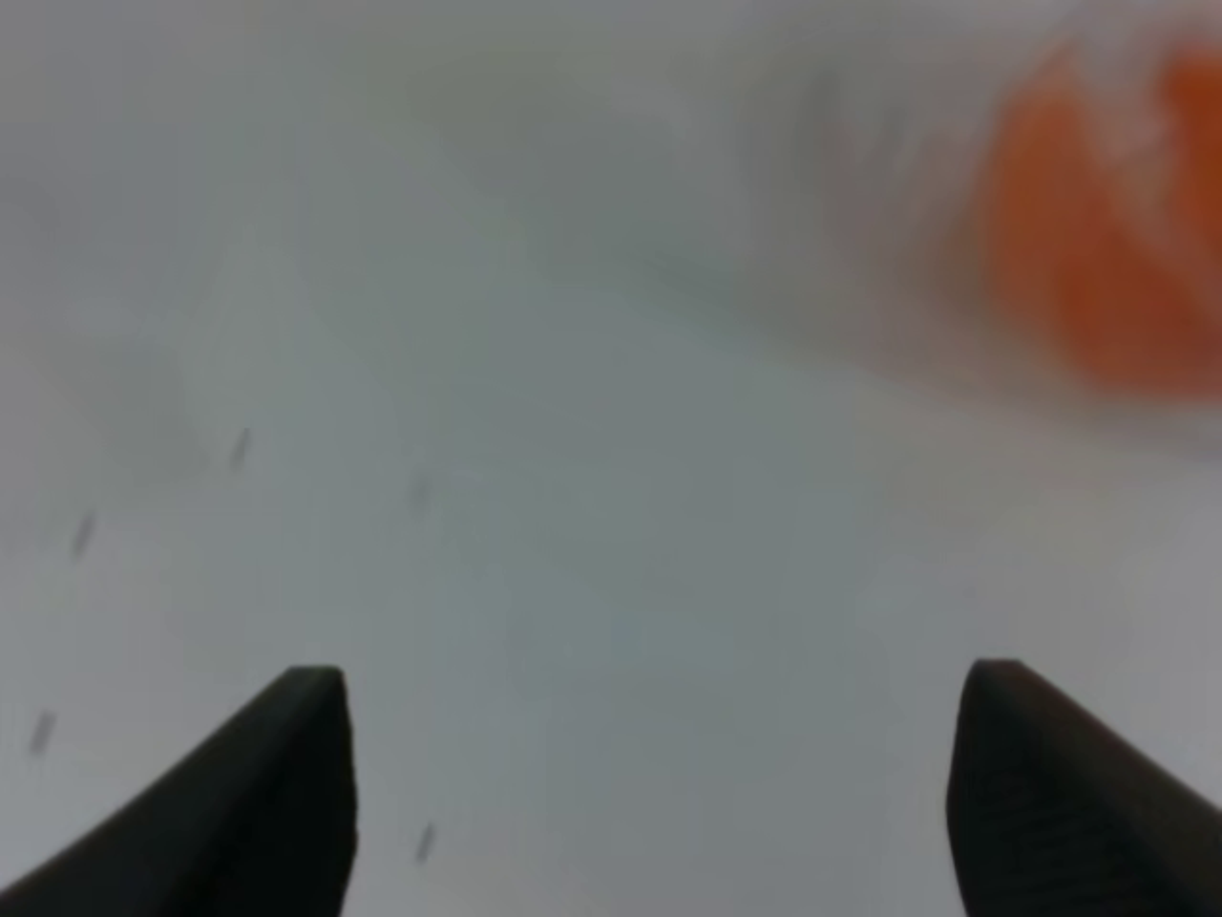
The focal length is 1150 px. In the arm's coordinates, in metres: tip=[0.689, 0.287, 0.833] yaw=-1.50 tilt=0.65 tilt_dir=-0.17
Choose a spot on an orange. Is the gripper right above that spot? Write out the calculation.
Orange: at (1106, 230)
Going straight down, the gripper lands at: (609, 746)
Offset right in the picture ~ 0.077 m
Offset up in the picture ~ 0.076 m
Picture right, in the arm's axes = (cos(yaw), sin(yaw)) = (cos(-1.50), sin(-1.50)) = (0.071, -0.997)
Picture up, in the arm's axes = (-sin(yaw), cos(yaw)) = (0.997, 0.071)
Move = offset right * picture right + offset up * picture up = 0.077 * (0.071, -0.997) + 0.076 * (0.997, 0.071) = (0.081, -0.071) m
Goal = tip + move = (0.689, 0.287) + (0.081, -0.071) = (0.770, 0.216) m
Distance to move = sqrt(0.081**2 + (-0.071)**2) = 0.108 m
Lined up (within 0.02 m)? 0.108 >= 0.02, so no
